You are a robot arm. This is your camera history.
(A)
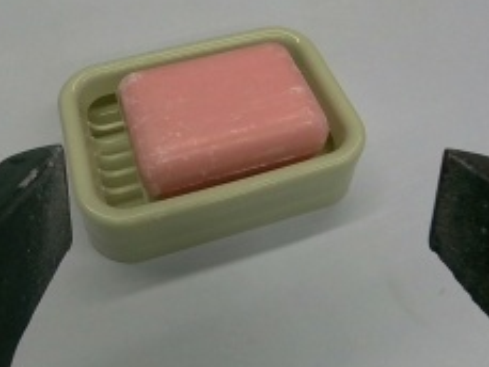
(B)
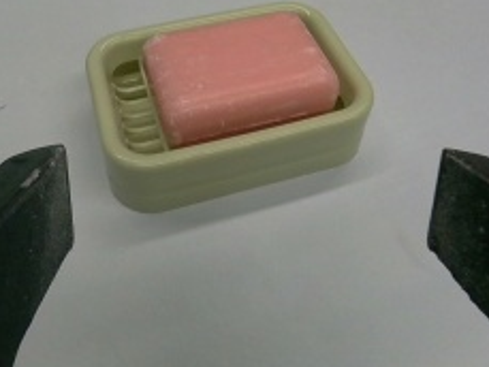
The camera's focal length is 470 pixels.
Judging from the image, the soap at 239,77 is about 7.5 centimeters long.
